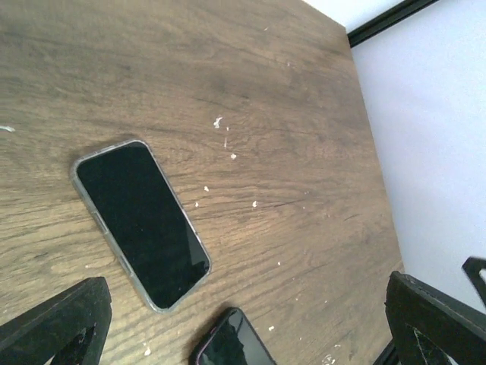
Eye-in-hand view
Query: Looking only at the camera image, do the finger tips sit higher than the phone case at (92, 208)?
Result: no
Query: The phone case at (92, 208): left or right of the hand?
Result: left
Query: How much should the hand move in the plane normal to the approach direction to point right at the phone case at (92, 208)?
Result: left 0.125 m, down 0.046 m
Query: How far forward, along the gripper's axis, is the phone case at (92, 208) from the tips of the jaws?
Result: ~0.136 m
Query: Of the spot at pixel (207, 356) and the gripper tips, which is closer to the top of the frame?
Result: the gripper tips
